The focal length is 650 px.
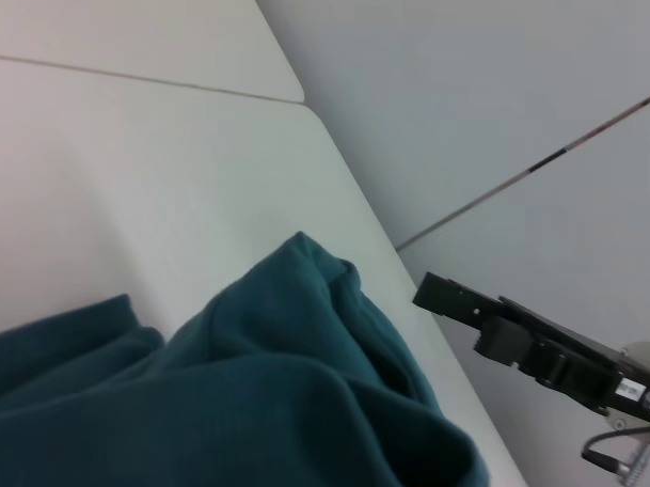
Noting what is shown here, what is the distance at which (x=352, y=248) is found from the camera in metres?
0.653

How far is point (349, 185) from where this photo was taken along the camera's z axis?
2.389 ft

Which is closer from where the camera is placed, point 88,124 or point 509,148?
point 88,124

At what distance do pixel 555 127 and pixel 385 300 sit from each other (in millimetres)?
246

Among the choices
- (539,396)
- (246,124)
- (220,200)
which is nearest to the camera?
(220,200)

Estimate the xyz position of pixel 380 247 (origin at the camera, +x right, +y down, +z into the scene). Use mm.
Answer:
(60, 4, 706)

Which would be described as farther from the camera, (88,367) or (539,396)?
(539,396)

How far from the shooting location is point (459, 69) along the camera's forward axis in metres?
0.706

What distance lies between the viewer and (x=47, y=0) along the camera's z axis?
47.1cm

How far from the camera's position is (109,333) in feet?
1.151

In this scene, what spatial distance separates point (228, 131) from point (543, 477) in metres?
0.490

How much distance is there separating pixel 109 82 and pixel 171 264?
152 mm

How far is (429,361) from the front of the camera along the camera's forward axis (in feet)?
2.157

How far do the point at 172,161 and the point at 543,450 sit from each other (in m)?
0.496

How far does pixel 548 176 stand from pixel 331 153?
23.1 centimetres

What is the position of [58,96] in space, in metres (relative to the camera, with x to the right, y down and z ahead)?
(-0.175, -0.096, 0.427)

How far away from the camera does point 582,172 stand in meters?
0.662

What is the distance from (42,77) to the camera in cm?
42.5

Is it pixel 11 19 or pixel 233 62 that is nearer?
pixel 11 19

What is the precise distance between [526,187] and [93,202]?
1.498 ft

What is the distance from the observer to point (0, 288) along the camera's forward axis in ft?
1.060

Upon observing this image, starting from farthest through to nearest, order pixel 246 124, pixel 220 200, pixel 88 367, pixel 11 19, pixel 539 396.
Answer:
1. pixel 539 396
2. pixel 246 124
3. pixel 220 200
4. pixel 11 19
5. pixel 88 367

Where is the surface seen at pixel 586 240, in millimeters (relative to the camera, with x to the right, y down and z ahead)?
(264, -3, 669)
